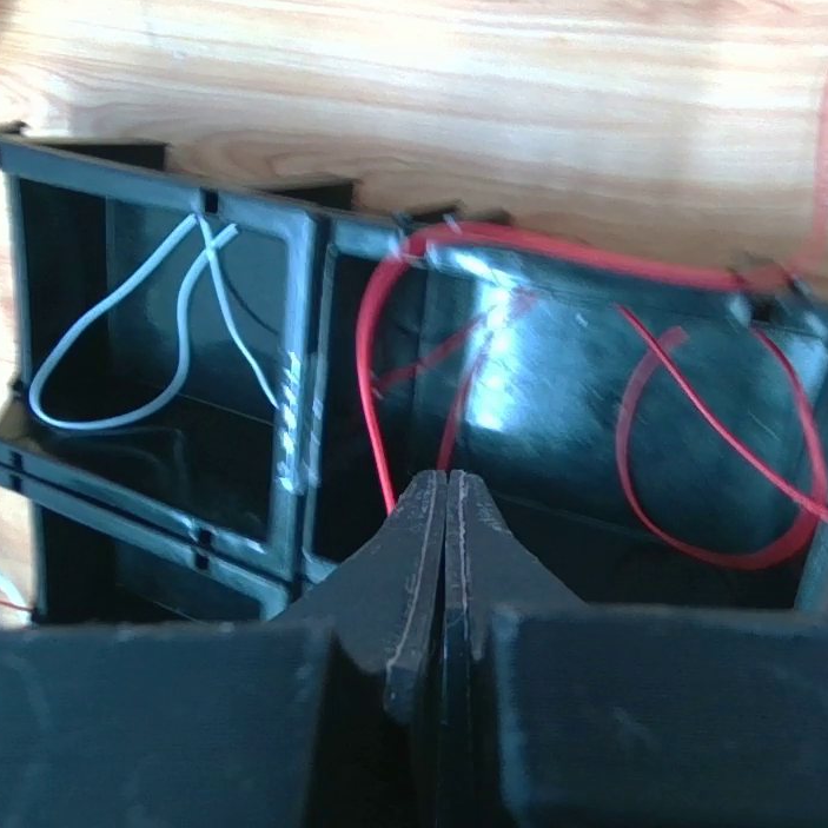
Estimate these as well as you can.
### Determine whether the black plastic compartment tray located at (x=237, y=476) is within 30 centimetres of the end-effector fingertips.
Yes.

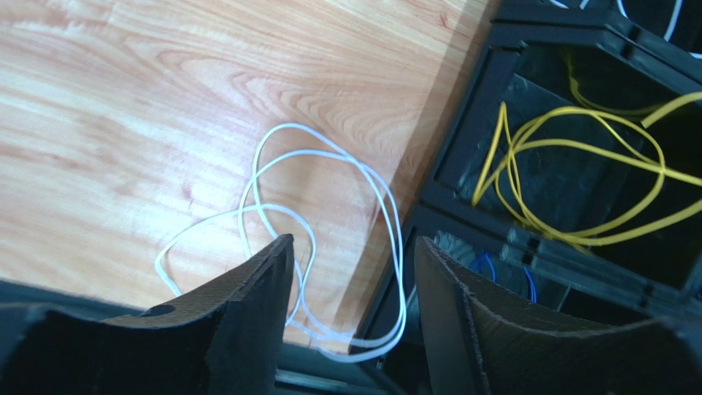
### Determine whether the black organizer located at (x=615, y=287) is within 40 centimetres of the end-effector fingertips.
Yes.

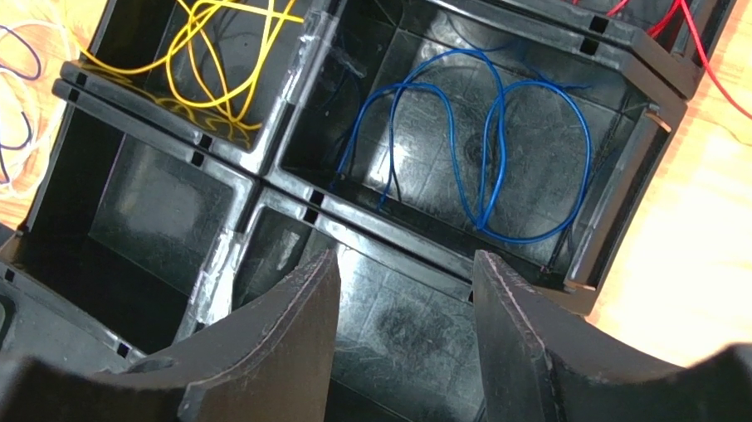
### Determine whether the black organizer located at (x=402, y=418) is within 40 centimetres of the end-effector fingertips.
Yes.

